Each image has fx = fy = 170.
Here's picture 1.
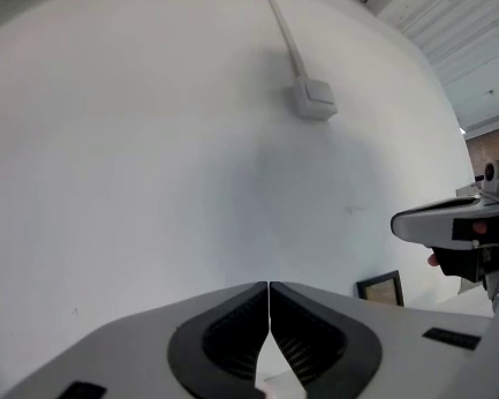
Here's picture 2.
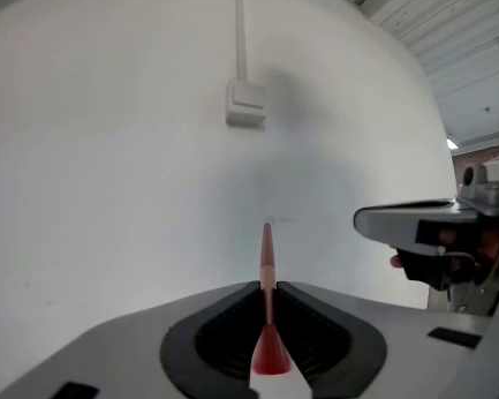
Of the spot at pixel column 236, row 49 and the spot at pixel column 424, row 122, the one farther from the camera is the spot at pixel column 424, row 122.
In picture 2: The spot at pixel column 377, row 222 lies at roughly 131 mm from the camera.
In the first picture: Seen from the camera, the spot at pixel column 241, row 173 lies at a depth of 304 mm.
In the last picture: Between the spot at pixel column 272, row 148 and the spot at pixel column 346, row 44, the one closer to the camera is the spot at pixel column 272, row 148.
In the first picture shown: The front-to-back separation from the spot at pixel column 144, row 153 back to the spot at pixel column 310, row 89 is 42 mm.
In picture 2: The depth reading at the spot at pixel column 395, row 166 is 552 mm.
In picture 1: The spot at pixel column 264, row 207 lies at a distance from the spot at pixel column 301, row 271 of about 142 mm.
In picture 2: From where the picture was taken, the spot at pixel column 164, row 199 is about 320 mm away.
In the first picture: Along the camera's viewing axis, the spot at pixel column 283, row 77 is 359 mm out.
